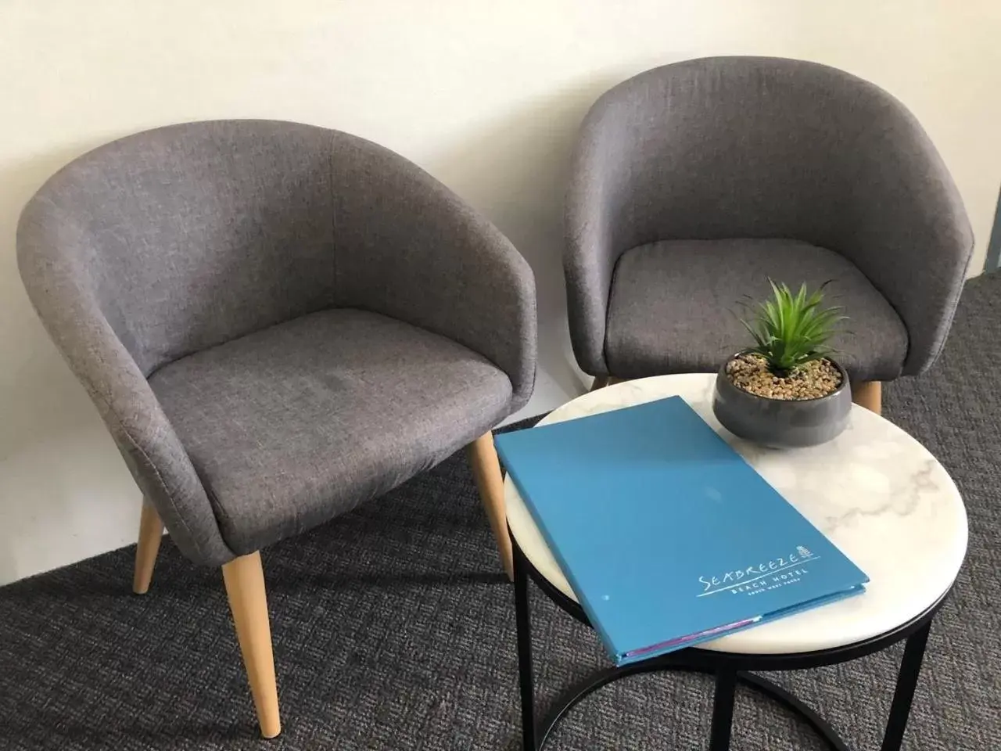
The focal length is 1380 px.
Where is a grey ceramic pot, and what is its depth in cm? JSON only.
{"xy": [782, 415], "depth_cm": 135.9}
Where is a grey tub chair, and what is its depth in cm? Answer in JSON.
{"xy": [278, 335], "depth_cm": 181.7}
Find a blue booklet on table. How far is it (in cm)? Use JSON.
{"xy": [668, 529], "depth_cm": 130.5}
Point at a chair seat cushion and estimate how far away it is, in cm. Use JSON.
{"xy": [324, 418], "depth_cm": 159.8}
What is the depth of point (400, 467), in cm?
157.2
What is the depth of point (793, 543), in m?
1.28
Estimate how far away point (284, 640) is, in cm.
181.3
